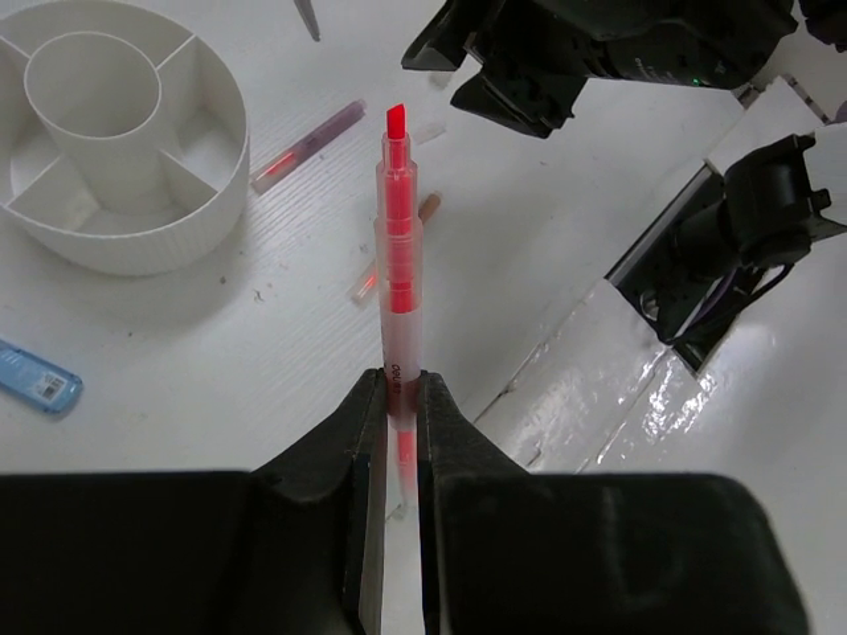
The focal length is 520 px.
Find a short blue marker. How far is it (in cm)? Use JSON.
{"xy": [37, 377], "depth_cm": 31.3}
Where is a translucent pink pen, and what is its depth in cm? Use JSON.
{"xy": [397, 252], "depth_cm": 10.8}
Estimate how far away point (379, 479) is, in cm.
9.2
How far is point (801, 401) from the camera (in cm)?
51.1
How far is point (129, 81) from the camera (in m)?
0.28
